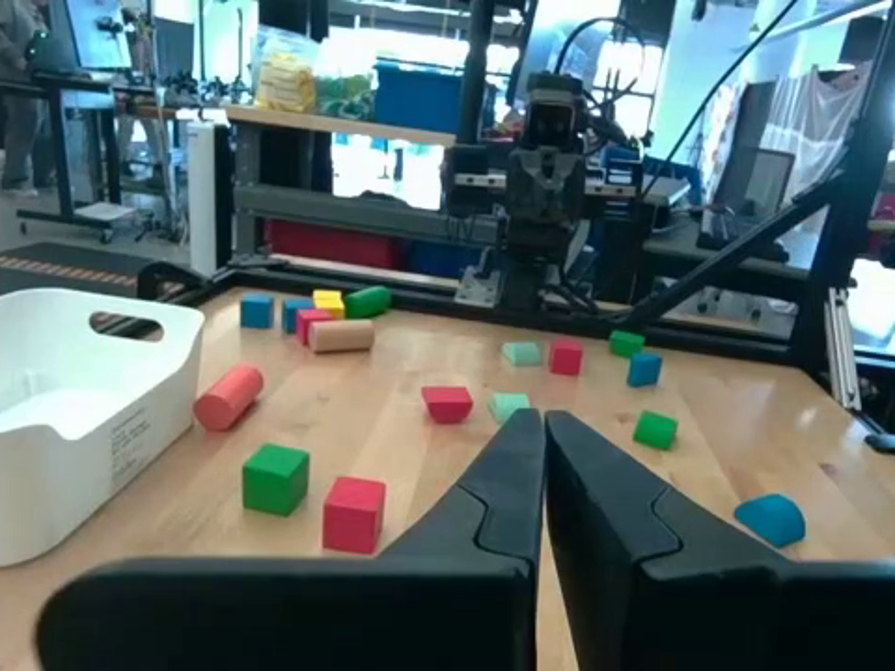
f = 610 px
Which side of the green cube located at (276, 472) would you tap to send it away from the middle of the picture, right or left?

right

Suppose the white bin located at (36, 407) gets nudged to the right in the picture; would it end up more centred?

yes

